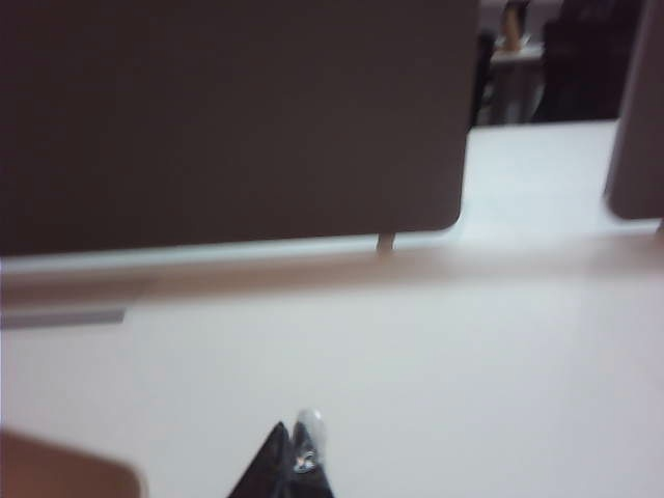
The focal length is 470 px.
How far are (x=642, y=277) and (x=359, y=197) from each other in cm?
35.7

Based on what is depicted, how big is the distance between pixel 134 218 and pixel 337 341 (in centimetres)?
32.4

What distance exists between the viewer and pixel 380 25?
1.689 ft

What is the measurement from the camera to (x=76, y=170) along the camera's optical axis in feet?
1.902

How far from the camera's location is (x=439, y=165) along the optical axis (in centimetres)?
60.0

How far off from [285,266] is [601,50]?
9.010 ft

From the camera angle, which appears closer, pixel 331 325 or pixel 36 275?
pixel 331 325

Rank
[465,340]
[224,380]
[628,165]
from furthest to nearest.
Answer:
1. [628,165]
2. [465,340]
3. [224,380]

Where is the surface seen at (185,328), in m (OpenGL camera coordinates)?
(-0.167, -0.089, -0.518)

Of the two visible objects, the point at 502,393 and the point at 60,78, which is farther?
the point at 60,78

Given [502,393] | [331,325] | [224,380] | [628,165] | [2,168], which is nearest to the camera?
[502,393]

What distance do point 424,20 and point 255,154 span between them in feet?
0.802

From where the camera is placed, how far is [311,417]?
39.1 cm

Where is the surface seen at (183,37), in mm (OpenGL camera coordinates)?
(-167, 226, -512)

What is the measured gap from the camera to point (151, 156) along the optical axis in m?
0.575

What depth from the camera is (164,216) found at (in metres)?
0.616

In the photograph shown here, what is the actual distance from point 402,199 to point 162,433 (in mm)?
392

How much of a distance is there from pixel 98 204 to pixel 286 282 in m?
0.260

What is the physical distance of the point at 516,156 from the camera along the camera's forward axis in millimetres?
1097

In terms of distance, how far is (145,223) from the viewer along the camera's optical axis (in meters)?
0.620

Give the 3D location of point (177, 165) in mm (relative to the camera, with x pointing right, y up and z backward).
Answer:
(-197, 101, -582)

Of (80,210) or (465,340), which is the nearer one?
(465,340)

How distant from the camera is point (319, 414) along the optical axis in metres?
0.395
